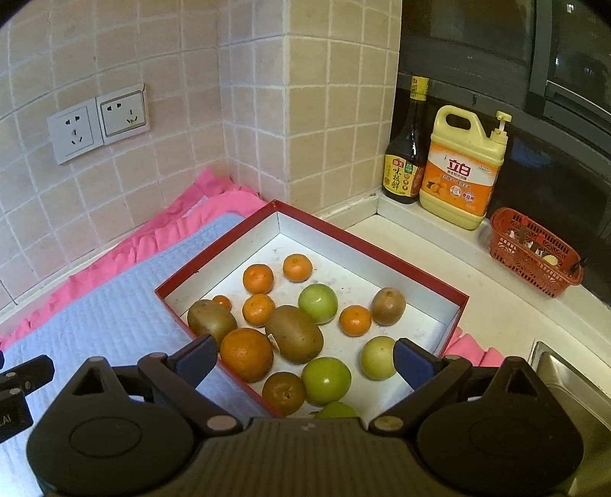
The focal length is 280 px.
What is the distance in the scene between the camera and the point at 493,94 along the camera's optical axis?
35.8 centimetres

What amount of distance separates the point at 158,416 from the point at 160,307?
0.36 m

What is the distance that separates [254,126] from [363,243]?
0.863ft

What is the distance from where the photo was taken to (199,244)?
1.551 feet

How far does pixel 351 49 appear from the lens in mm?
345

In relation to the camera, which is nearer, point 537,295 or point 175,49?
point 175,49

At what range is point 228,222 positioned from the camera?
484 mm

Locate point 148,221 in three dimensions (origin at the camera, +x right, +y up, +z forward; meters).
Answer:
(-0.298, 0.093, 0.474)

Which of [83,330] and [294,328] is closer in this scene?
[294,328]

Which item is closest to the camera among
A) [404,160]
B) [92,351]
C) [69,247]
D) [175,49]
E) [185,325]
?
[185,325]

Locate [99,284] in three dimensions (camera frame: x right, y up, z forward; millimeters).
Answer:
(-355, -24, 396)

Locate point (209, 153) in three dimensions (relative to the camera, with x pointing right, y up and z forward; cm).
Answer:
(-18.9, 22.8, 49.9)

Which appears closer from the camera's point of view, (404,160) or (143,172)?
(143,172)

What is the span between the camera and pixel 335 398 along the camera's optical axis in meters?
0.26

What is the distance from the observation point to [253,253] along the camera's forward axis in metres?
0.43

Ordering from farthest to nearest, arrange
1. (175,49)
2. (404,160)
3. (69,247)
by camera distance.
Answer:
(404,160)
(69,247)
(175,49)

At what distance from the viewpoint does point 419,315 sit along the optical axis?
34.6cm

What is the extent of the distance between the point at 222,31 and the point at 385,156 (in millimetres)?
407

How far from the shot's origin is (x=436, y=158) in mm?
471

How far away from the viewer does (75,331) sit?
12.75 inches

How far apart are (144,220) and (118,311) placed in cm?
19.3

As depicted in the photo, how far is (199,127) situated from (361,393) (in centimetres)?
50.3

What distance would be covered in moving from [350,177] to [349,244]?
8.14 inches
